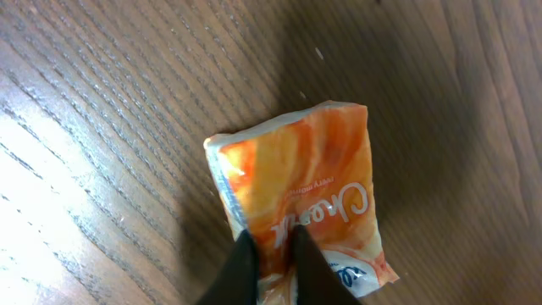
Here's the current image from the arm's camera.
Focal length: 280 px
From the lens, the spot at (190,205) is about 4.0 inches away.
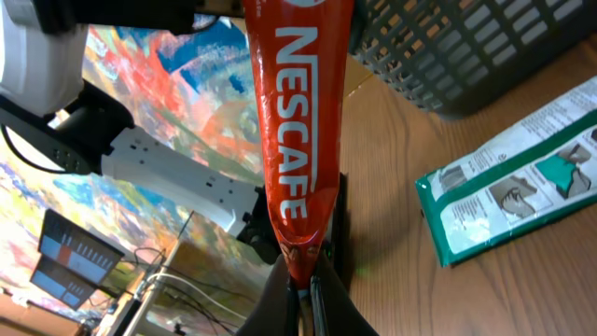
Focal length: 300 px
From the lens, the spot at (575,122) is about 11.7 inches away.
